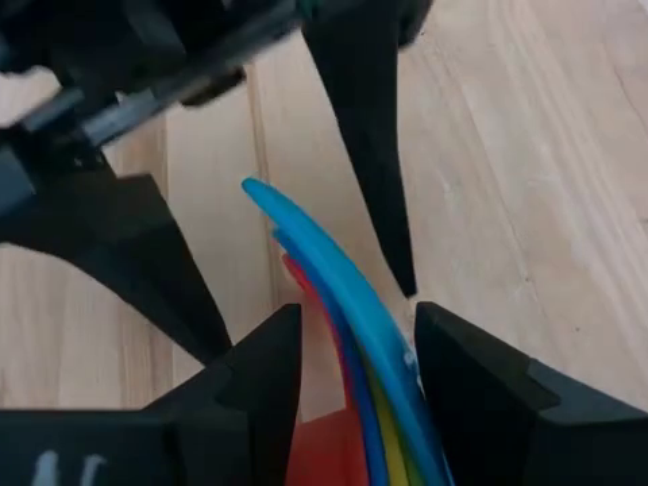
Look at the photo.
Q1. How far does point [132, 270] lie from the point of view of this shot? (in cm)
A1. 11.9

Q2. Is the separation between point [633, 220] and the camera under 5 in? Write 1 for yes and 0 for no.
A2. 0

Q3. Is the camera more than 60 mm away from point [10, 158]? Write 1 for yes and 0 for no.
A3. 1

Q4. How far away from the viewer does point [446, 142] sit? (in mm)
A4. 188

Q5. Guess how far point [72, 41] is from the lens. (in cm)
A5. 9.8

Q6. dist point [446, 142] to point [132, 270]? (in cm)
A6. 13.6

